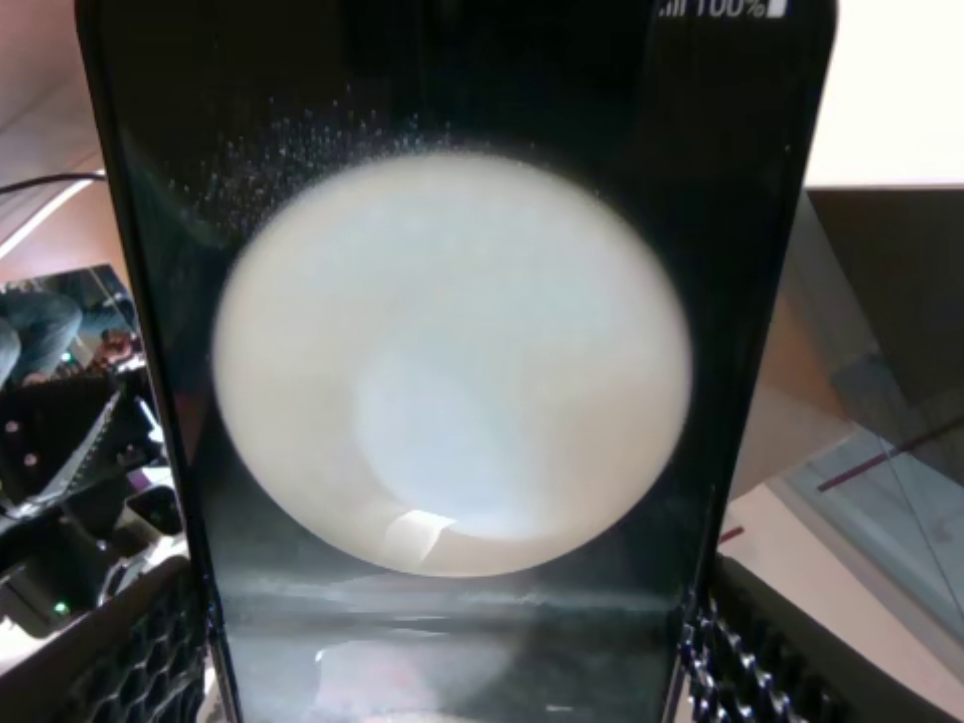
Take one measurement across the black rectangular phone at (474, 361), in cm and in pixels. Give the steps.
True size: about 7.2 cm
Edge pixels: (151, 361), (758, 361)
Size in pixels = 758 - 151 = 607 px
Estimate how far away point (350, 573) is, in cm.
9.0
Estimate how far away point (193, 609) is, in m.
0.092
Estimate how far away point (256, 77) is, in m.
0.065
